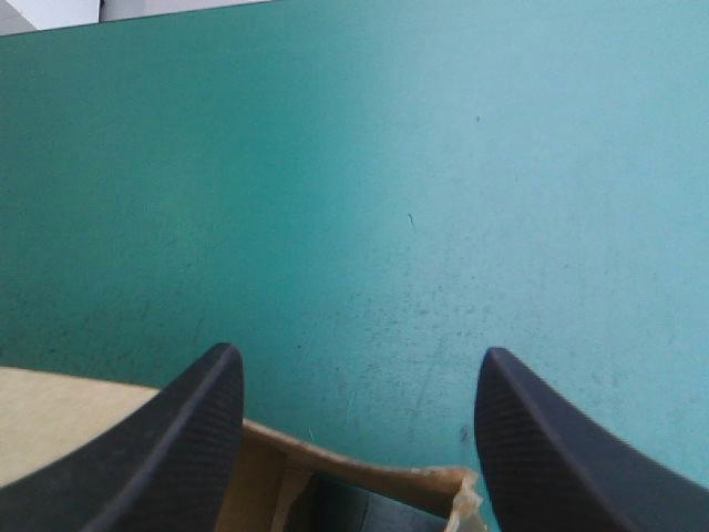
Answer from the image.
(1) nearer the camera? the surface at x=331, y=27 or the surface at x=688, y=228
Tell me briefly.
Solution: The closer one is the surface at x=688, y=228.
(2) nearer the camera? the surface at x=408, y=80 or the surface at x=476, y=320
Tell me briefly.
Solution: The closer one is the surface at x=476, y=320.
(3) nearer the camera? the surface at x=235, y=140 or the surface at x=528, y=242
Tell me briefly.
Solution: The closer one is the surface at x=528, y=242.
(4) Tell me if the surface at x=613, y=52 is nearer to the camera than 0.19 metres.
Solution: no
